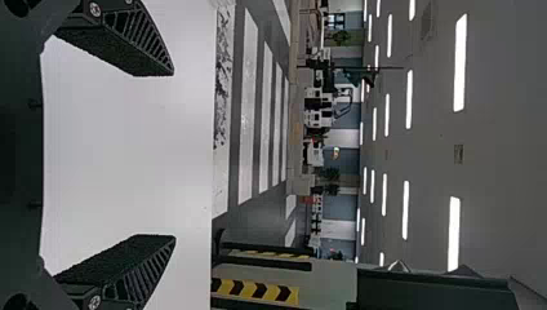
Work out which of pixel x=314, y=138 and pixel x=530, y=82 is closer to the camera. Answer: pixel x=530, y=82
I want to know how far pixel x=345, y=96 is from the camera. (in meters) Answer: about 10.85 metres
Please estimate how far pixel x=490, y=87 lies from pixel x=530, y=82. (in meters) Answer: about 0.62 metres
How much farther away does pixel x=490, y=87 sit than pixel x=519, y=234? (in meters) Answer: about 0.54 metres
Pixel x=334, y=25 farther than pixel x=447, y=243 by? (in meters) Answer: about 6.00 metres
